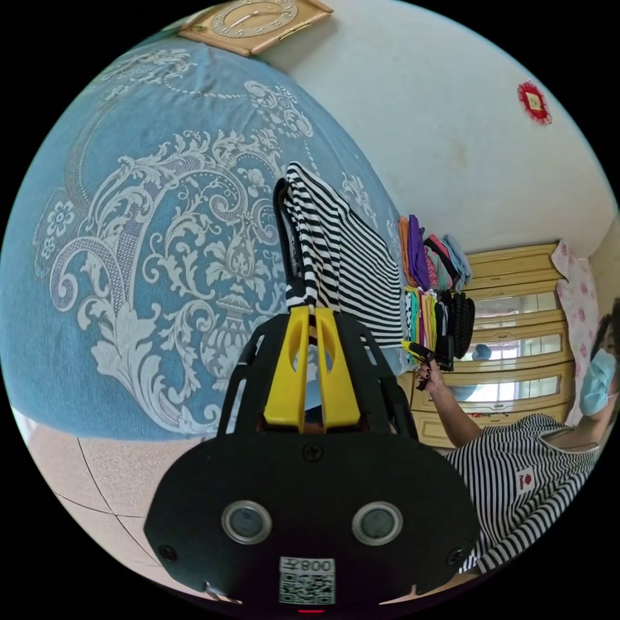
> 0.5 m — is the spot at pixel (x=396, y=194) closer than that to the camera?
no
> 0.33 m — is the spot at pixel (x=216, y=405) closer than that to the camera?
yes
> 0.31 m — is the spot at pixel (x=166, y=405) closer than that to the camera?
yes
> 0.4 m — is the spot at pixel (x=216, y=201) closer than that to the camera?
yes
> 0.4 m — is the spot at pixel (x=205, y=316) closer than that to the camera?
yes
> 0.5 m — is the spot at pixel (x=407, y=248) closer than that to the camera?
no
